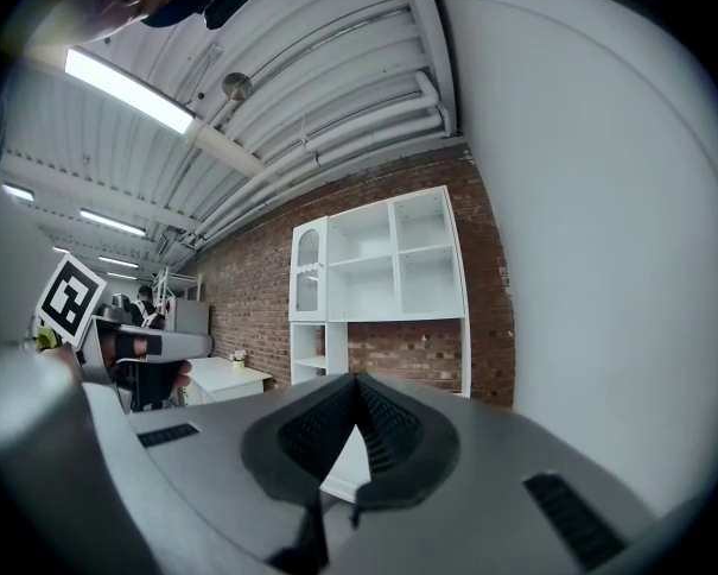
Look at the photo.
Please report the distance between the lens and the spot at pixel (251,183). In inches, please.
54.4 inches.
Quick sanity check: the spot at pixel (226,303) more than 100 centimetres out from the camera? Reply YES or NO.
YES.
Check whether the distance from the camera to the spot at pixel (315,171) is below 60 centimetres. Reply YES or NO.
NO.
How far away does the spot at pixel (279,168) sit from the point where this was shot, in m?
1.251 metres.
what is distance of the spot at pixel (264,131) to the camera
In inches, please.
46.9 inches.
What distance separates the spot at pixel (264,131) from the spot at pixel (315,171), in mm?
639 millimetres.
